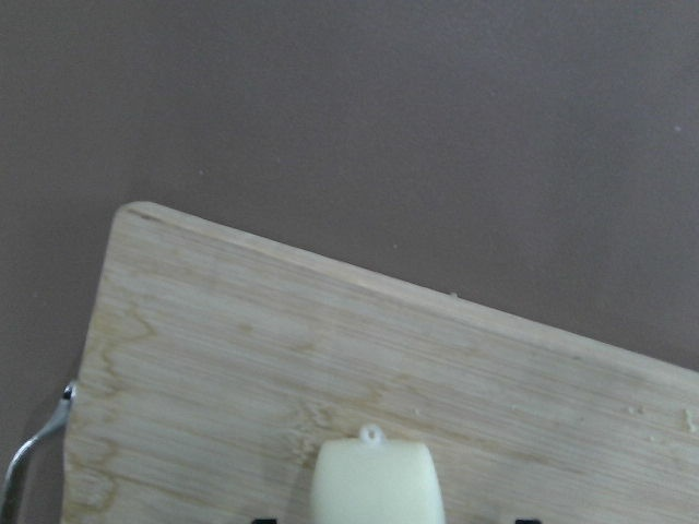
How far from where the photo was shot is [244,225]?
6.41 inches

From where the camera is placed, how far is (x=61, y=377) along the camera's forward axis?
0.567ft

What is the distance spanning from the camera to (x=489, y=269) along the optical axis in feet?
0.541

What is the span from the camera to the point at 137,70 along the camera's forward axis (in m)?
0.155

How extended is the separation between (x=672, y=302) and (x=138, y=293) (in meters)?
0.170

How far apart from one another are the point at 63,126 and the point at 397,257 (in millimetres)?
113

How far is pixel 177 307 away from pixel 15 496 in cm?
10.1

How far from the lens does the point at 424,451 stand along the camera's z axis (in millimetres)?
144

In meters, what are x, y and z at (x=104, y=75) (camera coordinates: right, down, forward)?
(-0.076, -0.057, 0.155)

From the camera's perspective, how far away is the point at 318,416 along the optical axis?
0.510 ft

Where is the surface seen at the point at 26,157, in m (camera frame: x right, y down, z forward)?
(-0.103, -0.033, 0.160)

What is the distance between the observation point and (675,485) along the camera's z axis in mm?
160

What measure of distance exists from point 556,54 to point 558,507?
142mm

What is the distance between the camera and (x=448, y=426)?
0.512 feet

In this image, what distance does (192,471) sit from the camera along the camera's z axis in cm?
15.9

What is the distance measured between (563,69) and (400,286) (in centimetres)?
8.3

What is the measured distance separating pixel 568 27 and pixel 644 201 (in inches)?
2.33

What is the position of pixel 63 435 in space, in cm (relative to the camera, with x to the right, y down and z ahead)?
(-9.6, 5.8, 16.8)
